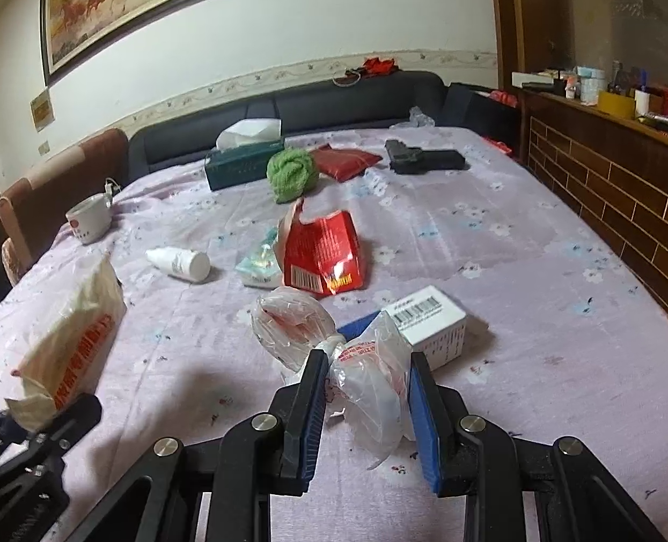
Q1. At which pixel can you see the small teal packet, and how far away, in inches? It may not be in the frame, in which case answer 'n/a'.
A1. (259, 264), 11.0 inches

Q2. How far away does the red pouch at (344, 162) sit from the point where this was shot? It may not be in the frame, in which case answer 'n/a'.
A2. ~19.6 inches

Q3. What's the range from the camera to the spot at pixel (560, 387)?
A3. ~6.0 inches

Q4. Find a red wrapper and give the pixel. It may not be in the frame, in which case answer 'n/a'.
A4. (325, 253)

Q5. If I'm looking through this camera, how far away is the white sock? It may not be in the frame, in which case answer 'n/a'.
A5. n/a

